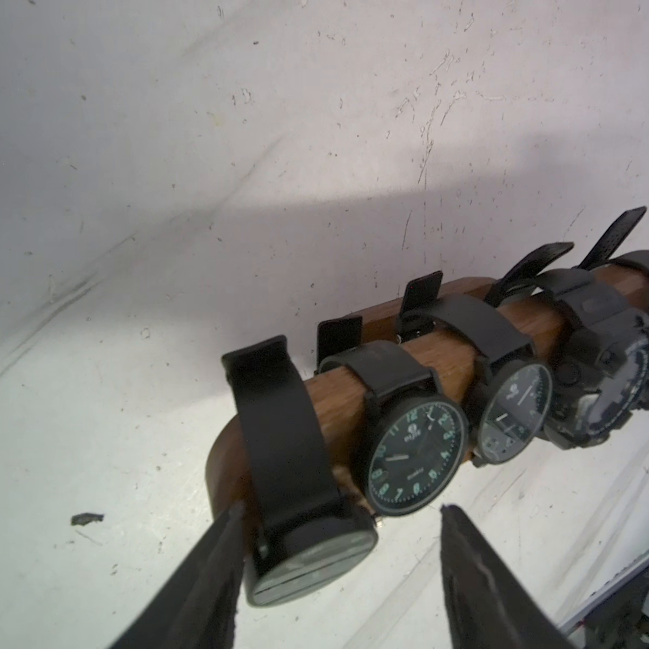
[request] What's the fingertip-to-target distance if the target is the brown wooden stand @ column 439, row 350?
[reply] Around 59mm
[request] How far to the left or right of where the gripper is pointing is the black watch @ column 317, row 532?
[reply] 7mm left
[request] The black watch @ column 317, row 532 is how far from the camera?
[reply] Around 87mm
